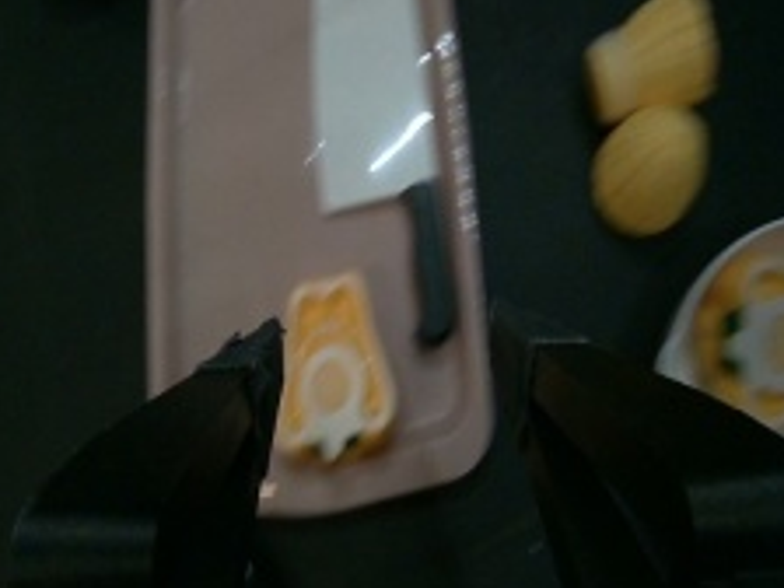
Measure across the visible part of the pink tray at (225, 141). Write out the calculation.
Physical size ≈ 16.1 cm
Edges: (147, 216), (474, 186)
Size in pixels = √((474 - 147)² + (216 - 186)²) = 328 px
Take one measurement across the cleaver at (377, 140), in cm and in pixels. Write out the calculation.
Physical size ≈ 5.5 cm
Edges: (321, 146), (432, 136)
Size in pixels = √((432 - 321)² + (146 - 136)²) = 111 px
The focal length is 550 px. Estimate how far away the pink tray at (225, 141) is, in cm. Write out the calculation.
Distance from the camera = focal length × physical size / size in pixels = 550 × 16.1 / 328 = 27.0 cm
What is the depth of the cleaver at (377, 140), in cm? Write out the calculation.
Distance from the camera = focal length × physical size / size in pixels = 550 × 5.5 / 111 = 27.3 cm
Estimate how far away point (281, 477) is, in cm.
23.5
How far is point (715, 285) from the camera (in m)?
0.21
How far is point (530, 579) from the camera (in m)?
0.21
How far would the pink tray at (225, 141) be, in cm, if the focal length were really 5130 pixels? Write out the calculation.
Distance from the camera = focal length × physical size / size in pixels = 5130 × 16.1 / 328 = 251.8 cm
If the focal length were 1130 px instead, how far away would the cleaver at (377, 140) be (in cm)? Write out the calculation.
Distance from the camera = focal length × physical size / size in pixels = 1130 × 5.5 / 111 = 56.0 cm
